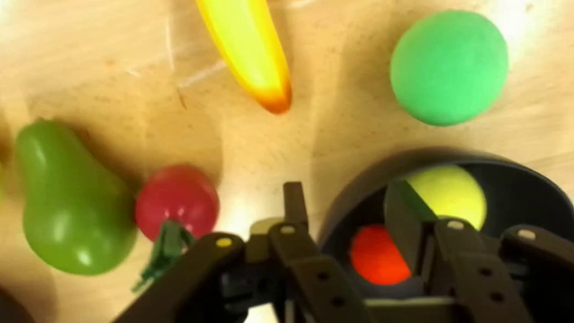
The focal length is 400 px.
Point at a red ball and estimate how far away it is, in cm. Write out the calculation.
Position in the image: (177, 197)
Endpoints: (136, 205), (218, 199)
Apparent span = √((218 − 136)² + (205 − 199)²) = 82 px
Actual span ≈ 4.8 cm
Depth = focal length × actual span / apparent span = 400 × 4.8 / 82 = 23.4 cm
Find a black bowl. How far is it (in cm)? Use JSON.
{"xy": [526, 200], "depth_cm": 26.0}
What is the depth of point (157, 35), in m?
0.23
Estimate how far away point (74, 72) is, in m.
0.24
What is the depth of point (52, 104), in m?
0.25
